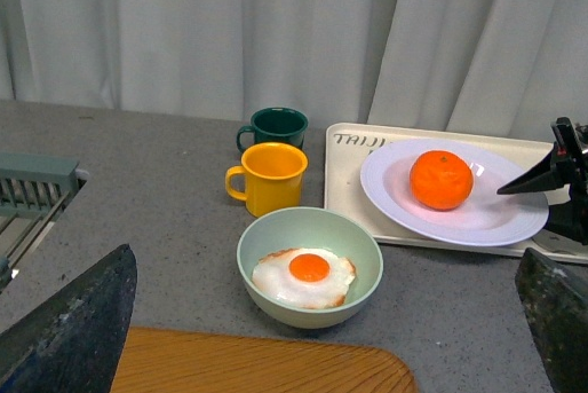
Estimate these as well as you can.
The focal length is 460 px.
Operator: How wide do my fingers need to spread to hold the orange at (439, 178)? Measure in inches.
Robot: 2.9 in
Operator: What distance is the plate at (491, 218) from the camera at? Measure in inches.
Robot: 22.4 in
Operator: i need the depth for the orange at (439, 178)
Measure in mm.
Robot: 543 mm
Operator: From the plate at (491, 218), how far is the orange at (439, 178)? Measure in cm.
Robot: 9.3 cm
